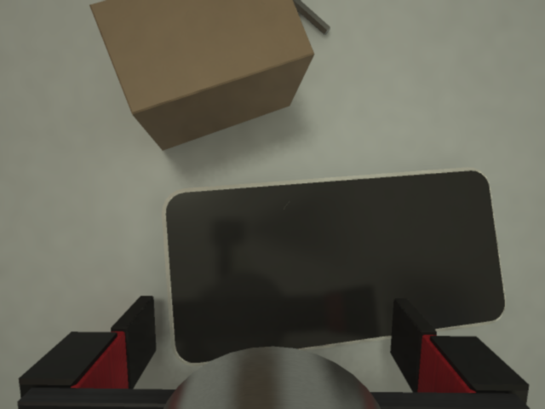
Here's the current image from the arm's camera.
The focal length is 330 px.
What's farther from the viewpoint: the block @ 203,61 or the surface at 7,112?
The surface at 7,112 is the more distant one.
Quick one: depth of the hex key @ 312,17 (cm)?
Maybe 16.5 cm.
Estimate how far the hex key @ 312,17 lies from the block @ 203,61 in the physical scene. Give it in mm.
About 83 mm, straight-line.
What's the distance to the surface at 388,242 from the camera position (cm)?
Somewhere near 15.7 cm.
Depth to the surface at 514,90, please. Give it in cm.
About 18.1 cm from the camera.
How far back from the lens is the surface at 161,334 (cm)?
About 14.9 cm from the camera.
